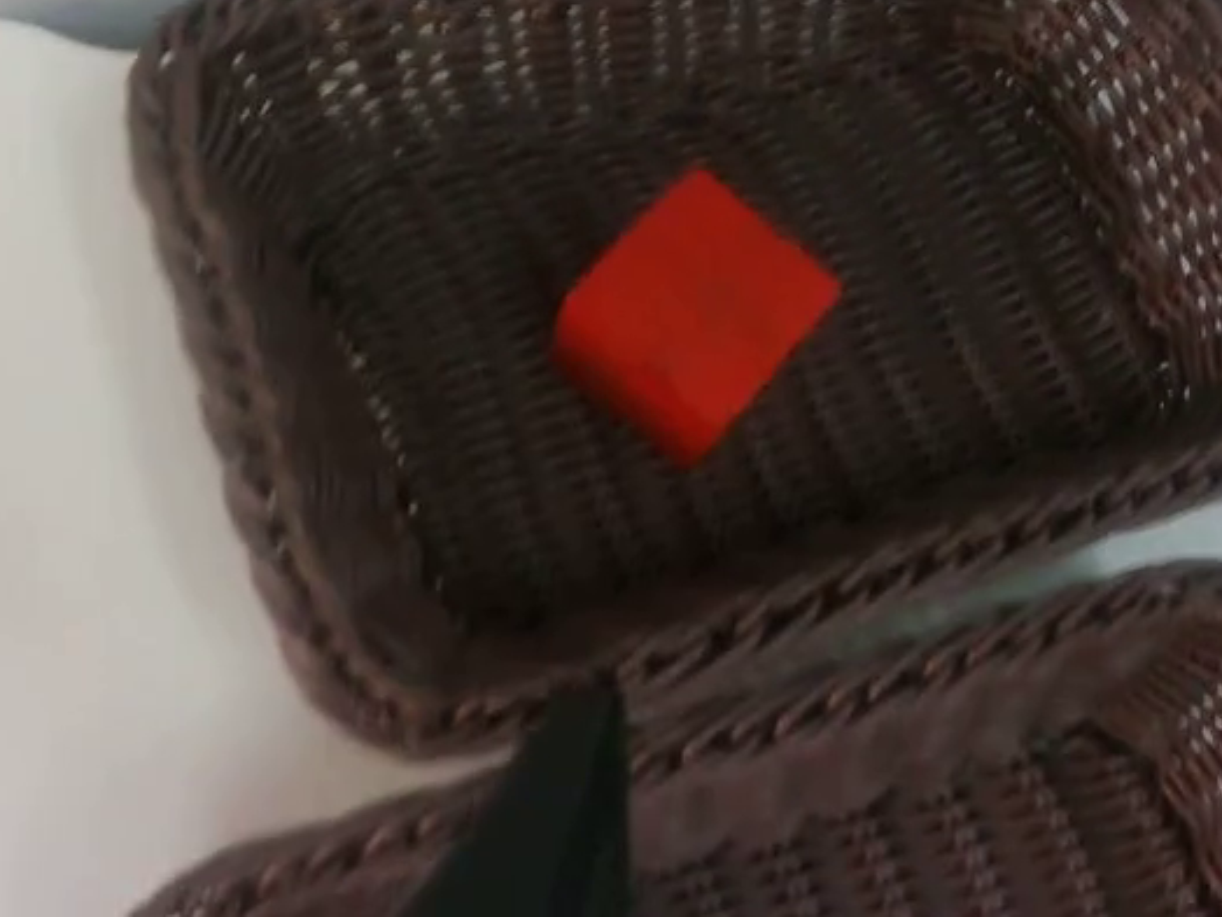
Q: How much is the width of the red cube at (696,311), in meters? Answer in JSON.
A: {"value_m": 0.049}
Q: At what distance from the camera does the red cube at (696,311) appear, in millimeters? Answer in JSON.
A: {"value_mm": 339}
